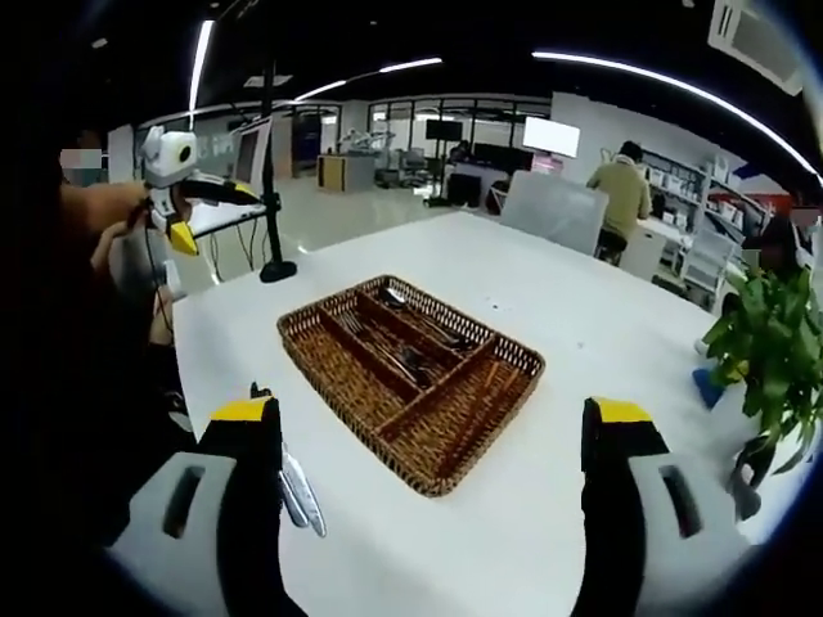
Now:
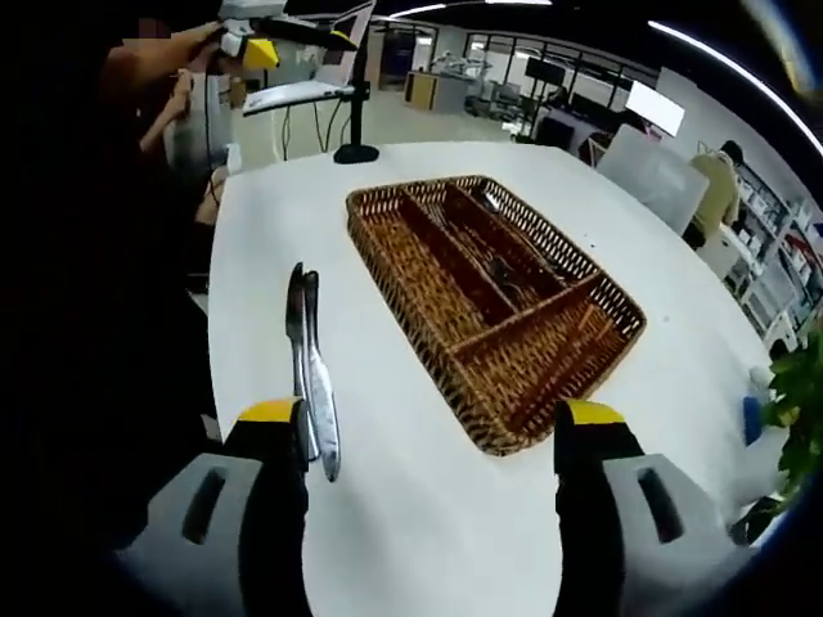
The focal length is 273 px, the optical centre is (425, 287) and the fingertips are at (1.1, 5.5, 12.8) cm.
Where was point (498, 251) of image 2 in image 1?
[406, 341]
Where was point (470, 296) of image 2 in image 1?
[388, 385]
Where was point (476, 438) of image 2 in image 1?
[415, 487]
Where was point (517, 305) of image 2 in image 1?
[425, 384]
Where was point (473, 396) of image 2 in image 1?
[398, 459]
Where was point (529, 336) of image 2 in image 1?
[442, 404]
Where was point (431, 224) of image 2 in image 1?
[346, 335]
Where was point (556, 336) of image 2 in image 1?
[466, 397]
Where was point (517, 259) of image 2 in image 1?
[423, 344]
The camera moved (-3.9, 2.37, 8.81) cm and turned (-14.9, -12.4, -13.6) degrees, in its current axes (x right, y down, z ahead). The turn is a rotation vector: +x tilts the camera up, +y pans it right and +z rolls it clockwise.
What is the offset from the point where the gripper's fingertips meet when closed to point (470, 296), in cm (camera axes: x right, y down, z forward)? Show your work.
In image 1: (388, 385)
Lens distortion: too large to triangulate
Depth by eye ≈ 29.7 cm
Right of the camera = (x - centre x) · depth / focal length = (470 - 425) · 29.7 / 273 = 4.9 cm
Down from the camera = (y - centre y) · depth / focal length = (296 - 287) · 29.7 / 273 = 1.0 cm
From the fingertips = (right, down, depth) - fingertips = (4.9, 1.0, 29.7) - (1.1, 5.5, 12.8) = (3.8, -4.5, 16.9) cm
If I closed now, would that point be between the fingertips? no
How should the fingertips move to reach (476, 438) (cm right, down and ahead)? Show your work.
In image 1: (415, 487)
Lens distortion: too large to triangulate
Depth by eye ≈ 19.5 cm
Right of the camera ≈ 4.1 cm
Down from the camera ≈ 12.4 cm
From the fingertips = (right, down, depth) - fingertips = (4.1, 12.4, 19.5) - (1.1, 5.5, 12.8) = (3.0, 6.9, 6.7) cm
If I closed now, would that point be between the fingertips? no
